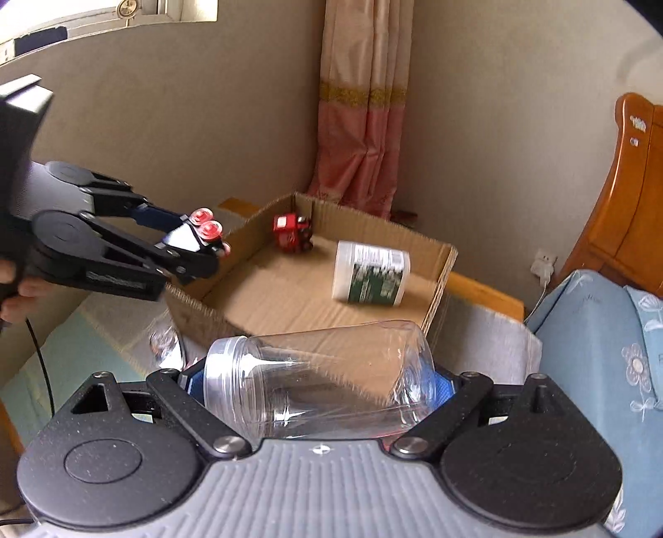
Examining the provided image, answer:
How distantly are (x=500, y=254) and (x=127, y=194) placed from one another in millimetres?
1190

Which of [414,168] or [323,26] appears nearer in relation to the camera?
[323,26]

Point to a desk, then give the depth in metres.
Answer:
[489,352], 0.340 metres

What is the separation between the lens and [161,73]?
1.185 ft

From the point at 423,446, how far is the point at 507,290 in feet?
4.20

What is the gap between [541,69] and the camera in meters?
0.59

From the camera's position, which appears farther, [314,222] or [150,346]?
[314,222]

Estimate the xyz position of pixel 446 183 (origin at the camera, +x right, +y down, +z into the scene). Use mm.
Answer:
(451, -362, 999)

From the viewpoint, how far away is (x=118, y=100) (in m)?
0.32

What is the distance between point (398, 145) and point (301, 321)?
71.8cm

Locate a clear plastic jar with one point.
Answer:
[319, 381]

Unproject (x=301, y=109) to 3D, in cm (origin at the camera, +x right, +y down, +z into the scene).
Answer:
(-5.2, -47.7, 74.3)

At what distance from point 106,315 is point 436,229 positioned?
1.11 m

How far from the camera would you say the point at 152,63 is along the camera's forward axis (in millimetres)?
336

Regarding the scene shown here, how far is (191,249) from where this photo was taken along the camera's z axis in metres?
0.21

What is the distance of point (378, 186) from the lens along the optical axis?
34.91 inches

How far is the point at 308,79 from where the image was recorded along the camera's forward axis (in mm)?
701

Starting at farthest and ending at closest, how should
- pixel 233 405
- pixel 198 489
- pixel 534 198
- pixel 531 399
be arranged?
1. pixel 534 198
2. pixel 233 405
3. pixel 531 399
4. pixel 198 489

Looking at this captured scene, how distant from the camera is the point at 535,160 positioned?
77.5cm
